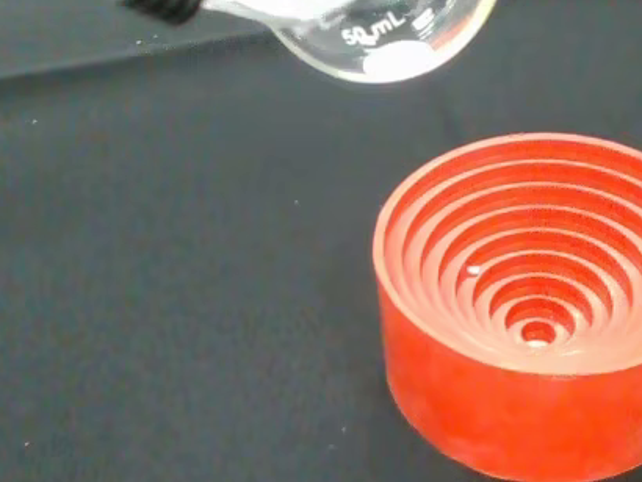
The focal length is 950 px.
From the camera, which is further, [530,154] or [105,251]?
[105,251]

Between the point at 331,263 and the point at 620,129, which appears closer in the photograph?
the point at 331,263

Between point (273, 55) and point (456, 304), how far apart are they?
19.3 cm

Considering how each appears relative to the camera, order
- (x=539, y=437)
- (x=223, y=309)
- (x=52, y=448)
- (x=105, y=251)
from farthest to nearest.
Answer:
(x=105, y=251)
(x=223, y=309)
(x=52, y=448)
(x=539, y=437)

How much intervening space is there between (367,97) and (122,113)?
0.103 m

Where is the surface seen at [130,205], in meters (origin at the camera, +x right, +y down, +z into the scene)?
(-0.072, -0.013, 0.365)

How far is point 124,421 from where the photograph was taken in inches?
11.52

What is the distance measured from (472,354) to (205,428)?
0.307 ft

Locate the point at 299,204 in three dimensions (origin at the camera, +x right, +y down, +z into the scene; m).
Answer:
(-0.008, -0.014, 0.356)

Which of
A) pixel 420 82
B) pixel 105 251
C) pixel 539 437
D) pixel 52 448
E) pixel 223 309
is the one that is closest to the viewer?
pixel 539 437

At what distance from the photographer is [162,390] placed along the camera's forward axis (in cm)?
30.0

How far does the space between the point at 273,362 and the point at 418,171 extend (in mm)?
76

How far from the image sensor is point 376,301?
318 millimetres

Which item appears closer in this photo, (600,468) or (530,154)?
(600,468)

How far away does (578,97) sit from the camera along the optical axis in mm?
385

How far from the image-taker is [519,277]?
0.291m

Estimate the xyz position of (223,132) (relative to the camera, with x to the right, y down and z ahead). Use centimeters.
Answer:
(-4.0, -4.4, 39.2)

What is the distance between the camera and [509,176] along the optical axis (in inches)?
11.54

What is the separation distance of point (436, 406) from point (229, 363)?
0.250ft

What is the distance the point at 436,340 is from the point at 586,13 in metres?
0.242

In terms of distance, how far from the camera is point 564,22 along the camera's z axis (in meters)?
0.424

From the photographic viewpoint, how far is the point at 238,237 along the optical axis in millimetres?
347

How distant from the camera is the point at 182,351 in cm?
31.0
